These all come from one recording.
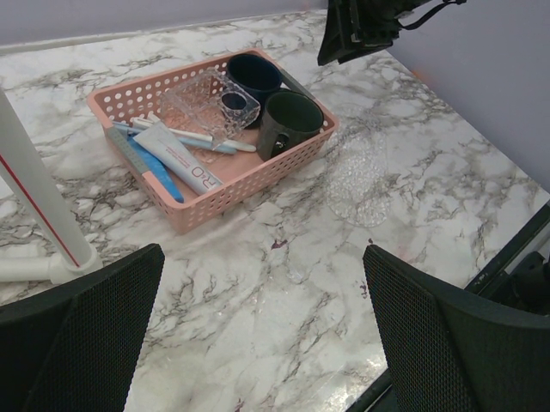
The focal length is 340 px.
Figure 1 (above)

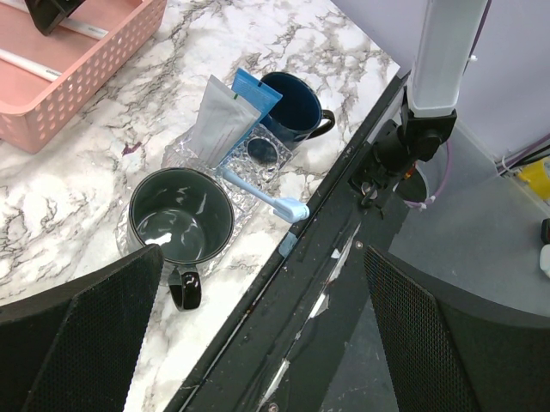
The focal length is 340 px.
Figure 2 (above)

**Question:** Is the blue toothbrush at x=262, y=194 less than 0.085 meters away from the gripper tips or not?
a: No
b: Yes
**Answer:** a

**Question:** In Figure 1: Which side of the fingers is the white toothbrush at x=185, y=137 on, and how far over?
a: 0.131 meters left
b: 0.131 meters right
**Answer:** a

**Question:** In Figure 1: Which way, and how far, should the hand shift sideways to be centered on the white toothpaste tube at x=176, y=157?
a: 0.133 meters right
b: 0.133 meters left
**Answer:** b

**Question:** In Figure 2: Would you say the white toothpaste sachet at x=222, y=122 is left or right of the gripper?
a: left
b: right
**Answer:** a

